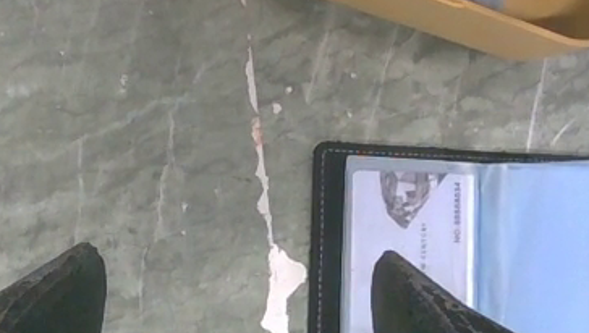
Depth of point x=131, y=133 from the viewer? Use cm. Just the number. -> 24.9
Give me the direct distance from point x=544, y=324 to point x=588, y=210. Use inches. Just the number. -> 2.1
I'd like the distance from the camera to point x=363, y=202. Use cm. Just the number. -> 27.1
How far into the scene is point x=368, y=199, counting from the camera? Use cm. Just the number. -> 27.2
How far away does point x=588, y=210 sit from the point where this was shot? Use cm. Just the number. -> 31.1
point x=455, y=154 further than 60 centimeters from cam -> nope
